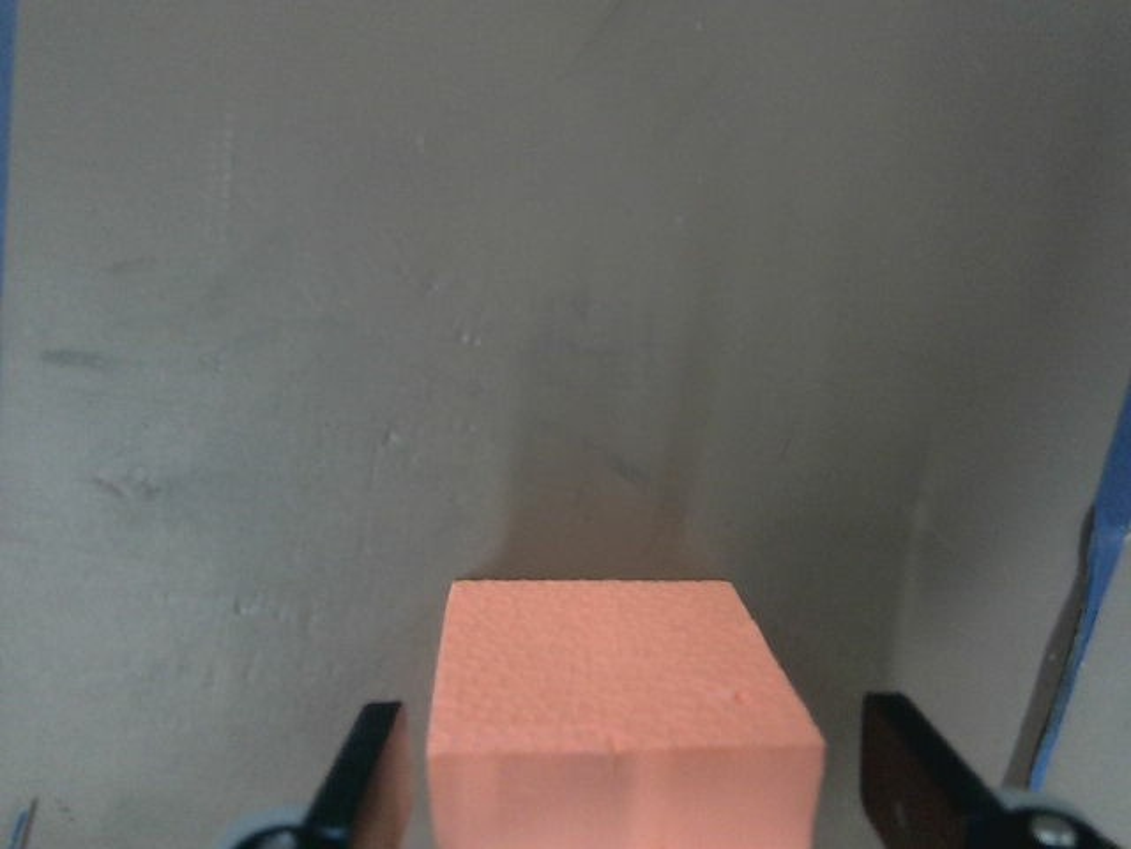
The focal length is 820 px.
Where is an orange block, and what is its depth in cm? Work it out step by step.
Pixel: (614, 715)
Edge pixels: (432, 714), (808, 714)
Size in pixels = 808 - 432 = 376 px
Physical size: about 5.7 cm
Distance = focal length * physical size / size in pixels = 820 * 5.7 / 376 = 12.4 cm
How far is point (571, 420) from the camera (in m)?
0.168
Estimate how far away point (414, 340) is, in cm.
16.3
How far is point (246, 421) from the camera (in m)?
0.165
